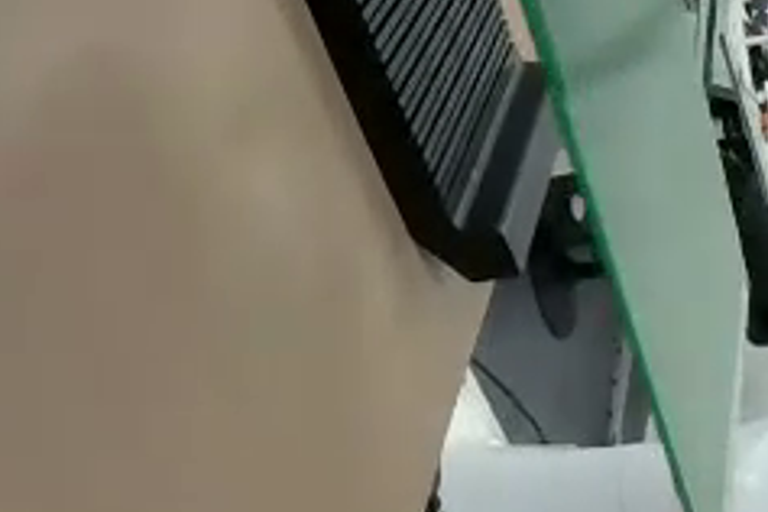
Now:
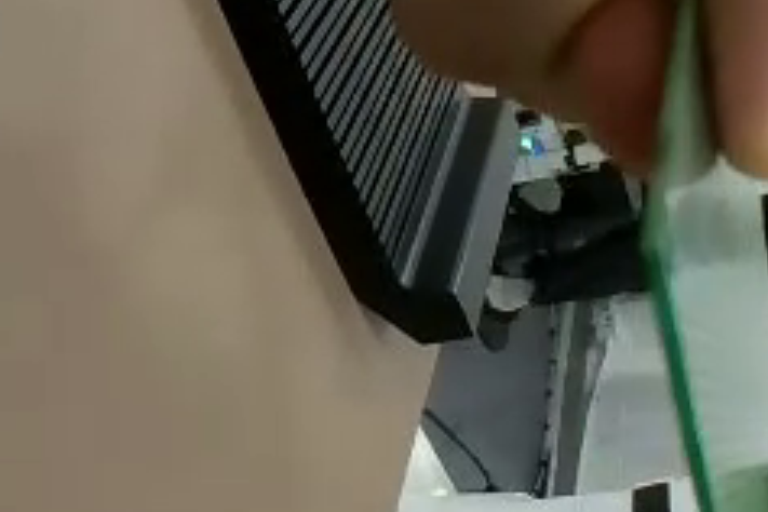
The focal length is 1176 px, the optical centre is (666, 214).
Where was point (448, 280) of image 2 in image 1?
[497, 222]
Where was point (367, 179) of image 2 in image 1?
[424, 127]
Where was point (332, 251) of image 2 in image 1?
[389, 192]
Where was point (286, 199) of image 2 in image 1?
[348, 141]
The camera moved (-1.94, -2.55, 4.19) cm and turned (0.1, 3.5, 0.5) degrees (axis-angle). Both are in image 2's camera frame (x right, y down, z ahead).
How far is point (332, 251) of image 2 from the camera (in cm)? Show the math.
Same point in image 1: (389, 192)
Lens distortion: too large to triangulate
Depth by eye ≈ 51.8 cm
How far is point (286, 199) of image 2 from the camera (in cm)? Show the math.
Same point in image 1: (348, 141)
Lens distortion: too large to triangulate
Depth by eye ≈ 48.2 cm
